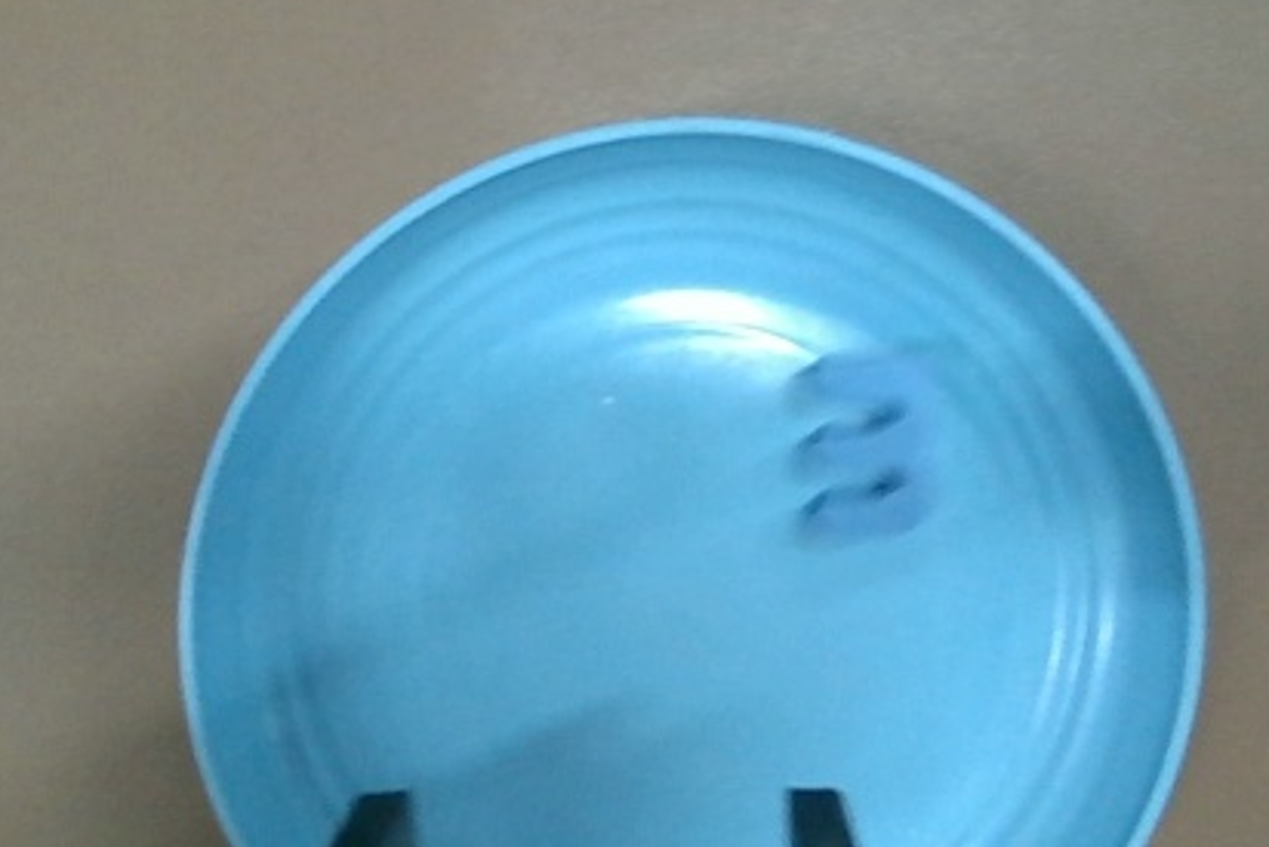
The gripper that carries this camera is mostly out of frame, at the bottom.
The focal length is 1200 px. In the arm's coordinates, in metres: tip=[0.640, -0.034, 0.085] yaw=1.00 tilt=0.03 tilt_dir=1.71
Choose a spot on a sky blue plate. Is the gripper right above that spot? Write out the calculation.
Sky blue plate: pixel (518, 589)
Spot straight below the gripper: (614, 656)
Error right in the image ~ -0.019 m
Error up in the image ~ 0.015 m
Image right, in the arm's axes = (cos(yaw), sin(yaw)) = (cos(1.00), sin(1.00)) = (0.540, 0.841)
Image up, in the arm's axes = (-sin(yaw), cos(yaw)) = (-0.841, 0.540)
Move = error right * image right + error up * image up = -0.019 * (0.540, 0.841) + 0.015 * (-0.841, 0.540) = (-0.023, -0.008) m
Goal = tip + move = (0.640, -0.034) + (-0.023, -0.008) = (0.617, -0.042) m
Length of the move = sqrt((-0.023)**2 + (-0.008)**2) = 0.024 m
Lined up (within 0.02 m)? 0.024 >= 0.02, so no
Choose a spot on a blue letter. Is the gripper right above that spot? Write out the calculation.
Blue letter: pixel (860, 448)
Spot straight below the gripper: (614, 656)
Error right in the image ~ 0.051 m
Error up in the image ~ 0.043 m
Image right, in the arm's axes = (cos(yaw), sin(yaw)) = (cos(1.00), sin(1.00)) = (0.540, 0.841)
Image up, in the arm's axes = (-sin(yaw), cos(yaw)) = (-0.841, 0.540)
Move = error right * image right + error up * image up = 0.051 * (0.540, 0.841) + 0.043 * (-0.841, 0.540) = (-0.009, 0.066) m
Goal = tip + move = (0.640, -0.034) + (-0.009, 0.066) = (0.631, 0.032) m
Length of the move = sqrt((-0.009)**2 + 0.066**2) = 0.067 m
Lined up (within 0.02 m)? 0.067 >= 0.02, so no
